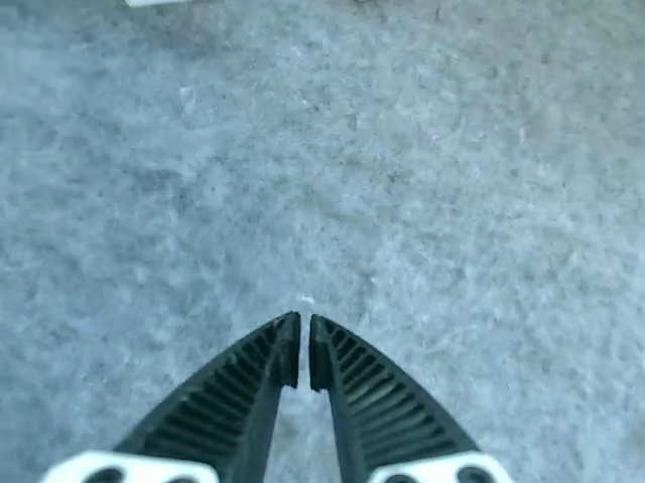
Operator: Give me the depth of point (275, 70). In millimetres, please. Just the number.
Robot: 203
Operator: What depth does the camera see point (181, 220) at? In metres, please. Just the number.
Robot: 0.18
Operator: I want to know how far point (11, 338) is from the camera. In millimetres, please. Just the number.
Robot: 154
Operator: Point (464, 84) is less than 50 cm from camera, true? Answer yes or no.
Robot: Yes.
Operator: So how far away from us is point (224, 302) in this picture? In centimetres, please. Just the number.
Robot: 17
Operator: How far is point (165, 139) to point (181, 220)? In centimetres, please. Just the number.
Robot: 4
